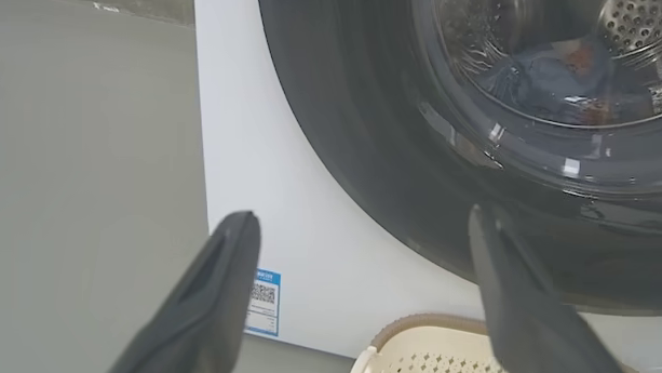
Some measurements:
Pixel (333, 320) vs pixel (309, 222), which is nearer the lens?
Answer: pixel (309, 222)
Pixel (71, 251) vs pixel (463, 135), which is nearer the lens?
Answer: pixel (463, 135)
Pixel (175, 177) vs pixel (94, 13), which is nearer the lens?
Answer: pixel (175, 177)
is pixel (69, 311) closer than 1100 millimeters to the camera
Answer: yes
